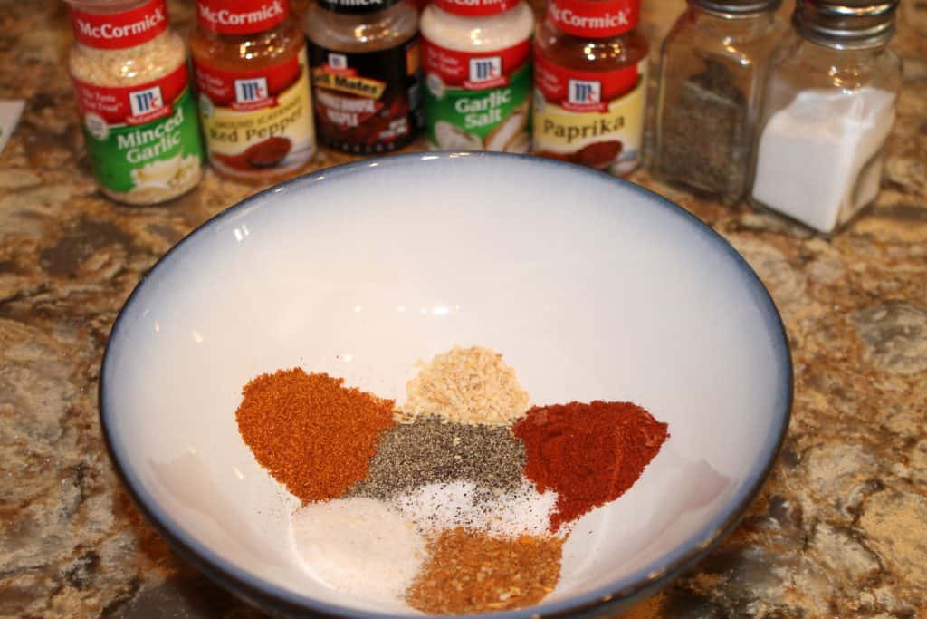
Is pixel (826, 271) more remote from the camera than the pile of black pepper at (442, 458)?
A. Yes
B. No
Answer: A
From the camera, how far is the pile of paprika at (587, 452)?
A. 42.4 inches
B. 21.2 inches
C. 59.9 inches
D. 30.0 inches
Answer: B
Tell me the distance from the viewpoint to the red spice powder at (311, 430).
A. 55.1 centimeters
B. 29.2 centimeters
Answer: A
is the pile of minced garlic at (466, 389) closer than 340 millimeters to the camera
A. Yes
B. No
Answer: B
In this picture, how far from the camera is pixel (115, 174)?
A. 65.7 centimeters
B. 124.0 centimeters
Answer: A
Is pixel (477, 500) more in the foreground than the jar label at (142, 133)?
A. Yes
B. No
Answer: A
